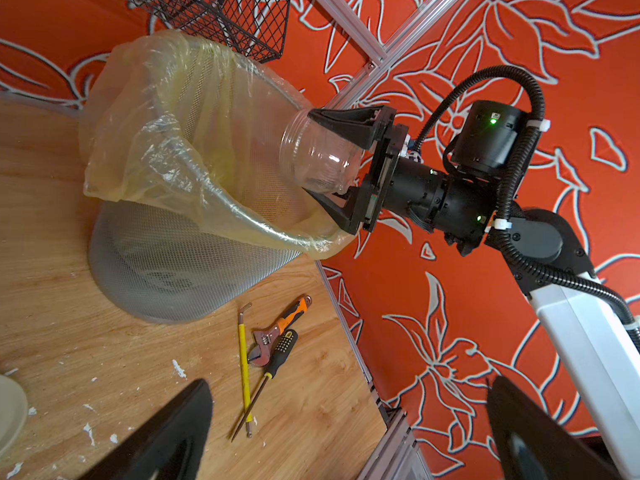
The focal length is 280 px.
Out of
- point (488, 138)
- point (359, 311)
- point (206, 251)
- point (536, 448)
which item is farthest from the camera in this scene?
point (359, 311)

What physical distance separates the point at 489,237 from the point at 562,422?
0.511 metres

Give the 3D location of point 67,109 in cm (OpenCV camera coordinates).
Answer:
(-40.3, -19.8, 49.0)

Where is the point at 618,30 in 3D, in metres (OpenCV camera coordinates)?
(0.524, -0.345, 0.432)

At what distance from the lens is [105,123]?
0.249 metres

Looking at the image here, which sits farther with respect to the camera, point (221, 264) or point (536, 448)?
point (221, 264)

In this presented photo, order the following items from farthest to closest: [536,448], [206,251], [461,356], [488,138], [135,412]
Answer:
[461,356] > [135,412] > [206,251] > [488,138] > [536,448]

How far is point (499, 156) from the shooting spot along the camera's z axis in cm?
24.0

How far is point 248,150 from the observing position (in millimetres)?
455

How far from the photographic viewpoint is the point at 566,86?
0.481 m

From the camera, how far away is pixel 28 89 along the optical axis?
46.2 centimetres

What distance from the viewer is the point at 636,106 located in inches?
16.65

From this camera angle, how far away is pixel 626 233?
43.8 centimetres

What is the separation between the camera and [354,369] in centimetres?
66.9

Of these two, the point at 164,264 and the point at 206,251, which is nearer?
the point at 206,251

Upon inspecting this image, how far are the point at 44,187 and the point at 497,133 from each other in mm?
561

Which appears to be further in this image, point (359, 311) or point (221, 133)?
point (359, 311)

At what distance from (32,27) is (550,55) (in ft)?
2.732

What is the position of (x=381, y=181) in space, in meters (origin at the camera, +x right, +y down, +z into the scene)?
(0.066, -0.058, 0.287)

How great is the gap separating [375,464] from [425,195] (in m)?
0.558

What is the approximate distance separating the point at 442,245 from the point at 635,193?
0.339 m

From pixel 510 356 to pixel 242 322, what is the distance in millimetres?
547

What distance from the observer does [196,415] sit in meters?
0.094
